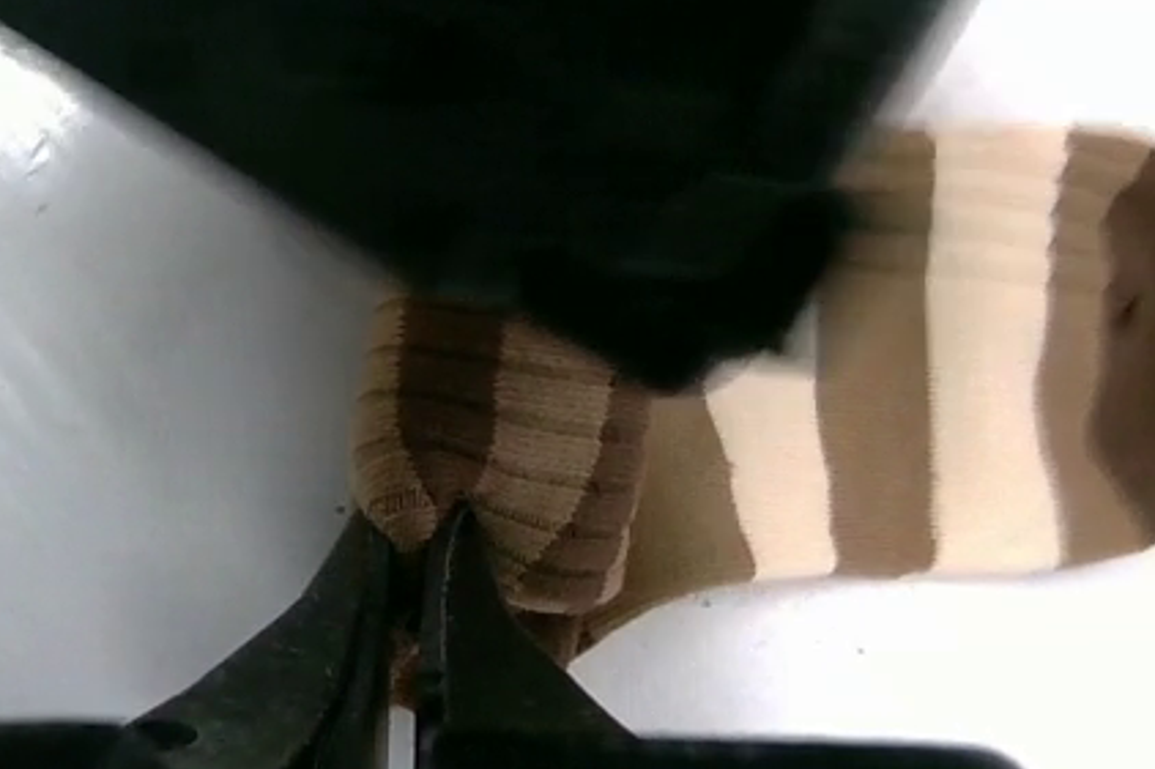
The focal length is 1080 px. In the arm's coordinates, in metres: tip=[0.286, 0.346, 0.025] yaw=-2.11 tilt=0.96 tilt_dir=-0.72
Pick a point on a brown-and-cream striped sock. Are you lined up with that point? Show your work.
Brown-and-cream striped sock: pixel (1044, 381)
Where the gripper would land if lowered straight down: (396, 532)
Error right in the image ≈ 0.119 m
Error up in the image ≈ 0.026 m
Image right, in the arm's axes = (cos(yaw), sin(yaw)) = (cos(-2.11), sin(-2.11)) = (-0.513, -0.858)
Image up, in the arm's axes = (-sin(yaw), cos(yaw)) = (0.858, -0.513)
Move = error right × image right + error up × image up = 0.119 × (-0.513, -0.858) + 0.026 × (0.858, -0.513) = (-0.039, -0.115) m
Goal = tip + move = (0.286, 0.346) + (-0.039, -0.115) = (0.247, 0.231) m
Distance to move = √((-0.039)² + (-0.115)²) = 0.121 m
Lined up (within 0.02 m)? 0.121 ≥ 0.02, so no
